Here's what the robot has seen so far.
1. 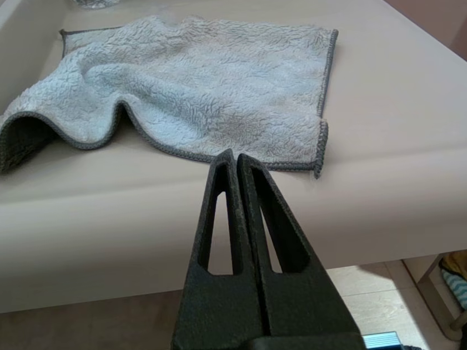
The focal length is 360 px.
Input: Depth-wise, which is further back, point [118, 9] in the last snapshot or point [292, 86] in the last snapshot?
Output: Point [118, 9] in the last snapshot
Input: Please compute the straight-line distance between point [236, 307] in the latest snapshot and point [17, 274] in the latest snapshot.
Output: 0.180 meters
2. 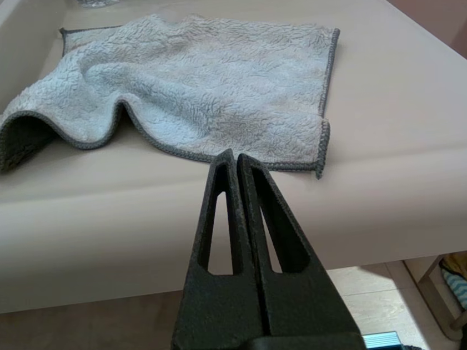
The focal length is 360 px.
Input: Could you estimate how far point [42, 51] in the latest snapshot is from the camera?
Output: 0.326 meters
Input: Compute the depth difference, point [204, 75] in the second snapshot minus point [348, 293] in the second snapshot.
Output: -0.675 meters
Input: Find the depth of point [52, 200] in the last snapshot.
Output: 0.206 meters
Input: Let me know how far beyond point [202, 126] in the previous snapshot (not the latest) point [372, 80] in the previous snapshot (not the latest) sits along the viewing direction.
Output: 0.053 meters
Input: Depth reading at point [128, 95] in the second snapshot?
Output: 0.256 meters
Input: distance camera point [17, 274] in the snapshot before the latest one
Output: 0.199 meters
